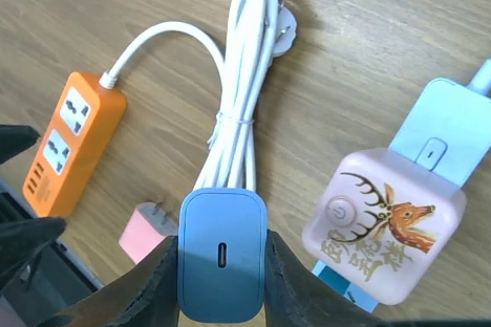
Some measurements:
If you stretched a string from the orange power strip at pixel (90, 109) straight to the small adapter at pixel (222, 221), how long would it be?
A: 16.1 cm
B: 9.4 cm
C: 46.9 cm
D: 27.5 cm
D
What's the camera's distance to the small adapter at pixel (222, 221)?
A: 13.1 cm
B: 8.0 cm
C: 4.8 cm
A
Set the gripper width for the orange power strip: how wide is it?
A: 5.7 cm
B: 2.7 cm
A
